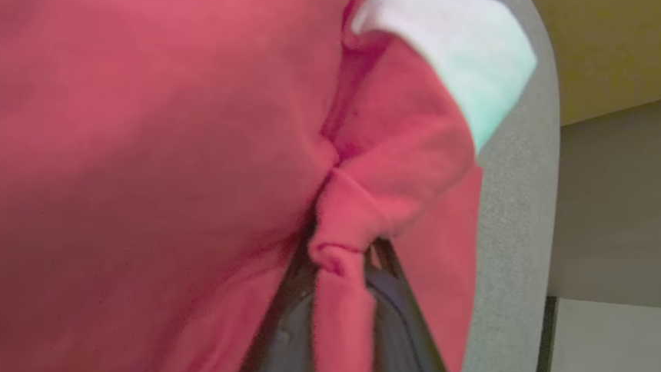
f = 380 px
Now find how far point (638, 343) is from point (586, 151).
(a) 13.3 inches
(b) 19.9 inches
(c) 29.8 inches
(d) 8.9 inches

a

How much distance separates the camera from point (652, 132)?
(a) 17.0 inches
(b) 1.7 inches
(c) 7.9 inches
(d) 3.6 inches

a

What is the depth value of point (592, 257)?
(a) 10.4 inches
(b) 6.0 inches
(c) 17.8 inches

c

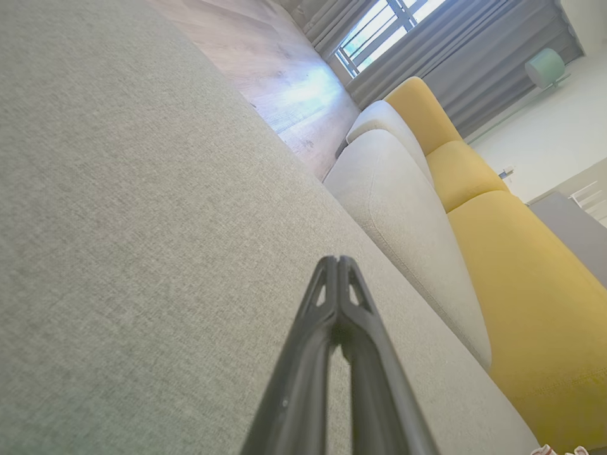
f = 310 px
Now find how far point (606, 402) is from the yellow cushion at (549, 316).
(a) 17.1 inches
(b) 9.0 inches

b

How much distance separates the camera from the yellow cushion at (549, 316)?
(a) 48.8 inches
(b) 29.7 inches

b

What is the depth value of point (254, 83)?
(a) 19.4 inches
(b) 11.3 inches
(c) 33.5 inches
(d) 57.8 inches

d

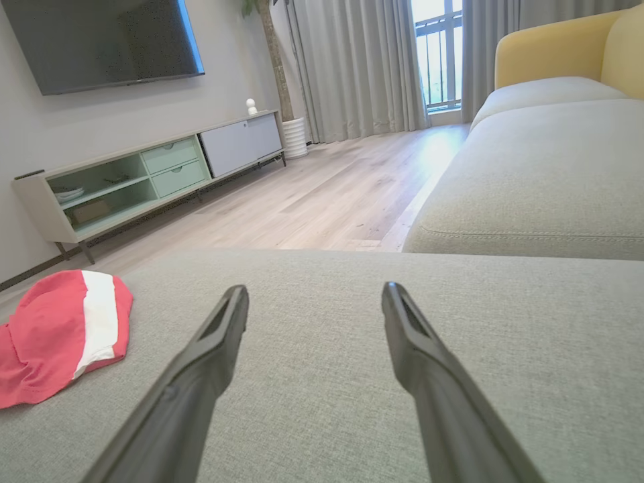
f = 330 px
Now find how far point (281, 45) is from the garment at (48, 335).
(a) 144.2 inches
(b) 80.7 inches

a

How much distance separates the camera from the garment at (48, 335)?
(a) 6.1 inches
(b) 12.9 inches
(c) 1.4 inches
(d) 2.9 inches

b

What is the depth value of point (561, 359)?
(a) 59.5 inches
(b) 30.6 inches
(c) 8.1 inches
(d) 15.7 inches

c

